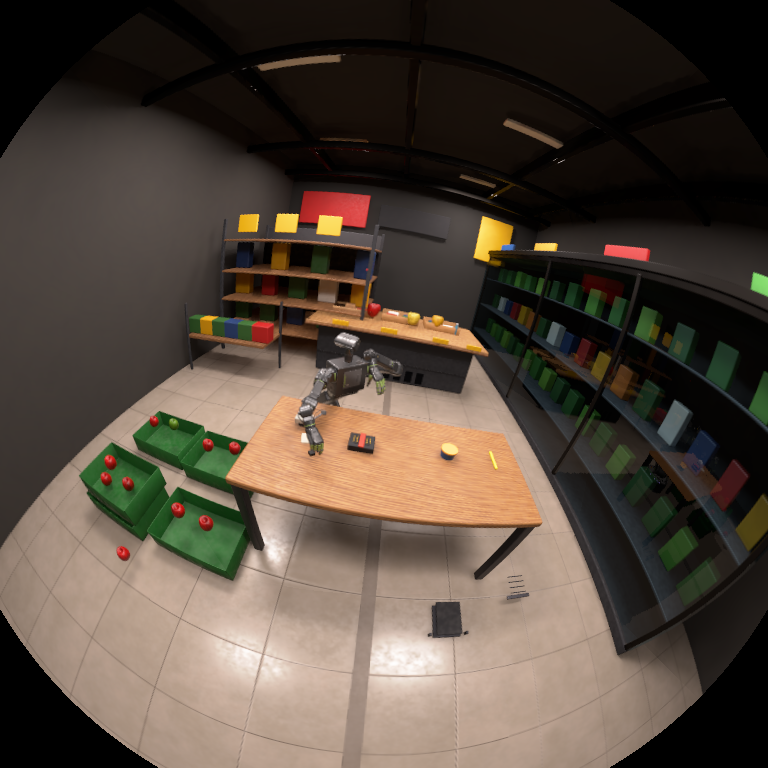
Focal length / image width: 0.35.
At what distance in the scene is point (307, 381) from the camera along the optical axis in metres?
3.940

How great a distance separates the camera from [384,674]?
930 millimetres

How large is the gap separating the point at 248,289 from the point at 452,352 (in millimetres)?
3866

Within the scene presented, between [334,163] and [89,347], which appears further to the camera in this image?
[334,163]

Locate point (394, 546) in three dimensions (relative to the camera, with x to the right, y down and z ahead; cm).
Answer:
(8.3, 128.6, 185.7)

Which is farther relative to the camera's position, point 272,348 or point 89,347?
point 272,348

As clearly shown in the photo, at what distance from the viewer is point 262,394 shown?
11.169 feet

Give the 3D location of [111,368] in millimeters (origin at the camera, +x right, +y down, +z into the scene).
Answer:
(-3282, -187, 2032)

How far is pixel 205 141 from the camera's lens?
216.7cm

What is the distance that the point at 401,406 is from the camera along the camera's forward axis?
378.1cm

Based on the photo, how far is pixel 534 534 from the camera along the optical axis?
6.677 feet

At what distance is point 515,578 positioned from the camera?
161.8 cm

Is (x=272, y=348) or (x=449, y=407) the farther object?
(x=272, y=348)

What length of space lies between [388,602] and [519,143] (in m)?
5.648

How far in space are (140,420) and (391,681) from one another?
3613 mm

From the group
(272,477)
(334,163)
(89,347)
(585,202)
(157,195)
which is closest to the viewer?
(272,477)

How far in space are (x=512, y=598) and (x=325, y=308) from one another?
4.327 m

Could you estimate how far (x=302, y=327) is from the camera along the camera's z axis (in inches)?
183.25

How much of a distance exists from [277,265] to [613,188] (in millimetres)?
6061

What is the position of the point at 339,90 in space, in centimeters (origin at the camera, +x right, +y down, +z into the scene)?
(-58.7, -387.5, 196.4)

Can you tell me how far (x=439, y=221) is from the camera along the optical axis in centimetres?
581.4

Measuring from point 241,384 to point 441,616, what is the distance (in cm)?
365.1

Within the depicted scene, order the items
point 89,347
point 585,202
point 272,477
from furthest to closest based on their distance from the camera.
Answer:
point 585,202 → point 89,347 → point 272,477
